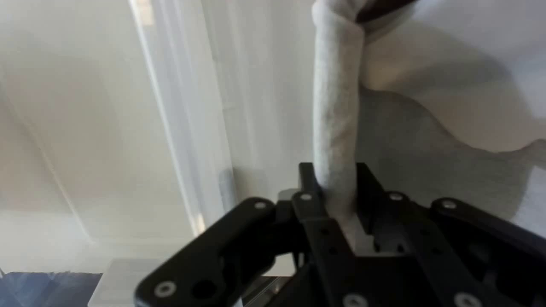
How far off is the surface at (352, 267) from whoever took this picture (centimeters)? 8.1
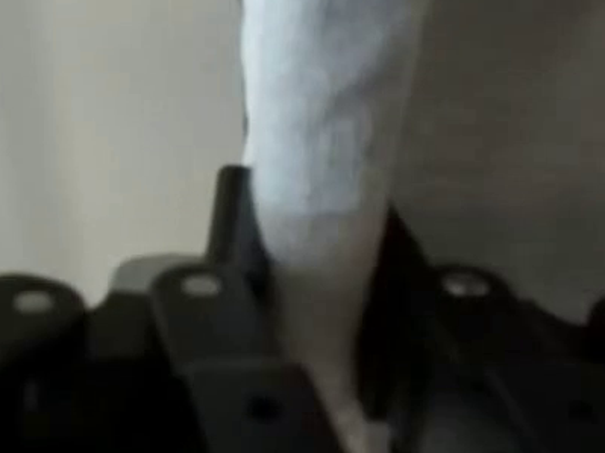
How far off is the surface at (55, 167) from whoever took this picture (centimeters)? 31.4
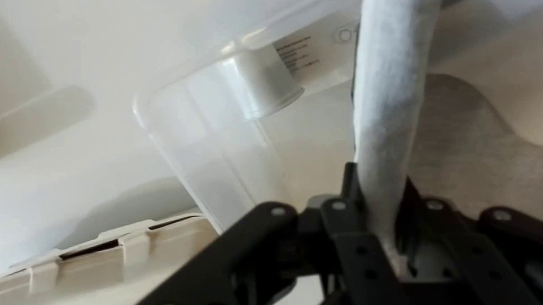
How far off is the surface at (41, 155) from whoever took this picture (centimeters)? 35.6
